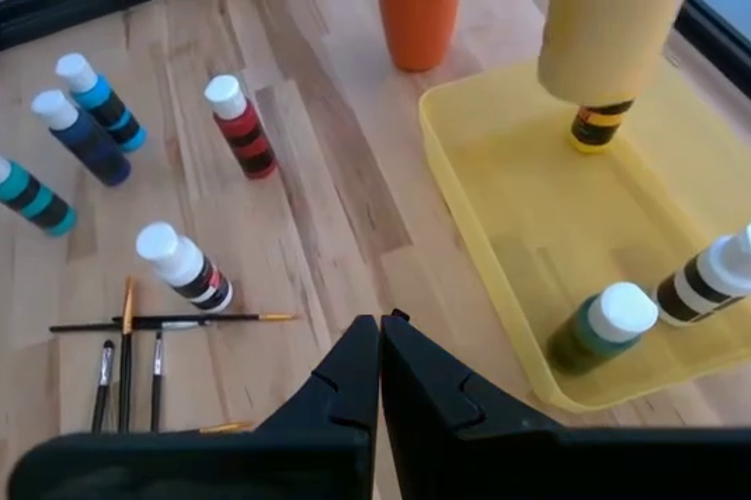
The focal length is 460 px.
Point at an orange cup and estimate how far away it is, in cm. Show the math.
Position in the image: (420, 20)
Edge pixels: (386, 35), (451, 35)
Size in pixels = 451 - 386 = 65 px
Physical size ≈ 6.0 cm
Depth = focal length × physical size / size in pixels = 460 × 6.0 / 65 = 42.5 cm
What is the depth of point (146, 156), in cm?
46.3
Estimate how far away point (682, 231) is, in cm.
34.8
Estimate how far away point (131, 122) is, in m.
0.451
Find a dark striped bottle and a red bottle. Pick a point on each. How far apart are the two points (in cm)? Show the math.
Dark striped bottle: pixel (4, 180), depth ≈ 36.9 cm
Red bottle: pixel (236, 117), depth ≈ 36.1 cm
Gap across the image ≈ 19.8 cm
Depth gap = 36.9 - 36.1 = 0.8 cm
Total distance = √(gap across the image² + depth gap²) = √(19.8² + 0.8²) = 19.8 cm
